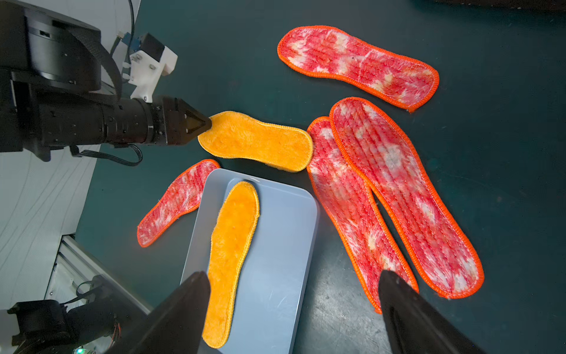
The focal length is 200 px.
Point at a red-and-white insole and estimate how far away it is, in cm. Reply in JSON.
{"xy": [376, 146], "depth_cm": 25.2}
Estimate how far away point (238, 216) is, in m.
0.31
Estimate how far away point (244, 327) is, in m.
0.28
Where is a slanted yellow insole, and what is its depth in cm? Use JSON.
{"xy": [238, 137], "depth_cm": 33.6}
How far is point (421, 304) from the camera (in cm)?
6.8
